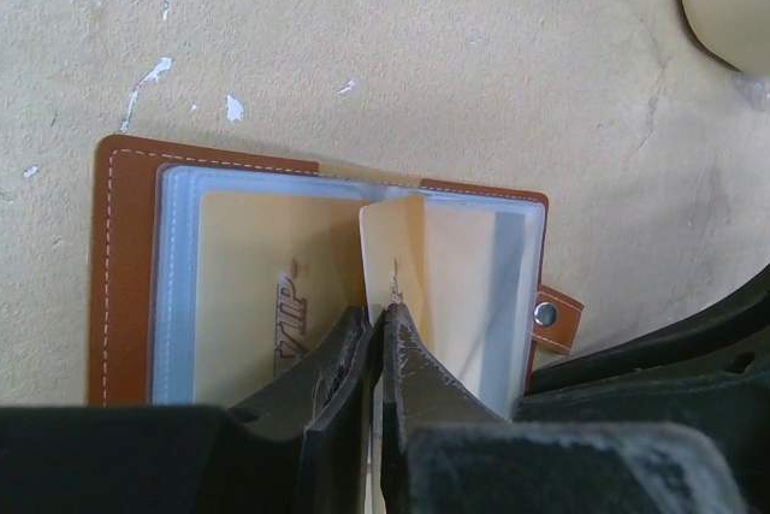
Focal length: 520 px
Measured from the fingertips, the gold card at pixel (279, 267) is 3.3 cm away.
